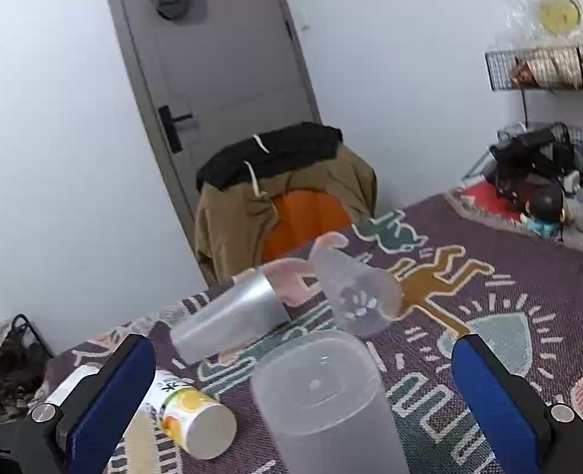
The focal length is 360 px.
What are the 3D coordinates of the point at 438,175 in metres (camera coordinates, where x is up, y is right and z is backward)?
(0.225, 0.542, -1.221)

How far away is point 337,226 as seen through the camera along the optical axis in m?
1.155

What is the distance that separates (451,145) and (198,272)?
1.373 m

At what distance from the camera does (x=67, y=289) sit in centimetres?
155.9

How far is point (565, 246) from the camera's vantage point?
0.388m

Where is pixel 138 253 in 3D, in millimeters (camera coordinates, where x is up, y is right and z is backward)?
(-83, -772, -1679)

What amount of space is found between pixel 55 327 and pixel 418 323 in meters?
1.888

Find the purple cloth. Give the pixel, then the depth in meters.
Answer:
(557, 310), 0.324 meters

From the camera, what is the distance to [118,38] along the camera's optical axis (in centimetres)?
134.0

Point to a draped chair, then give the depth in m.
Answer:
(281, 190), 1.150 m

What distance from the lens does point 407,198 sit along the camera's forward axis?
1.455 meters

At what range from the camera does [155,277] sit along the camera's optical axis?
1.750 m

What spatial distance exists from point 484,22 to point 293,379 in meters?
1.017

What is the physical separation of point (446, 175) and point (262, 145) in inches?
25.92

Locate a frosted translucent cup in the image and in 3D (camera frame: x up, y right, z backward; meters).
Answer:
(335, 443), at (-0.083, 0.017, -0.124)

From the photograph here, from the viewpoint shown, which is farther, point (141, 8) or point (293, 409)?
point (141, 8)

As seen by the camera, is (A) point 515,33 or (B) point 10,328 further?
(B) point 10,328

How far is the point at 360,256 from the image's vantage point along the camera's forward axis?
579mm

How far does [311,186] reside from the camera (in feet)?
3.745

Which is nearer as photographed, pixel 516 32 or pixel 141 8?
pixel 516 32
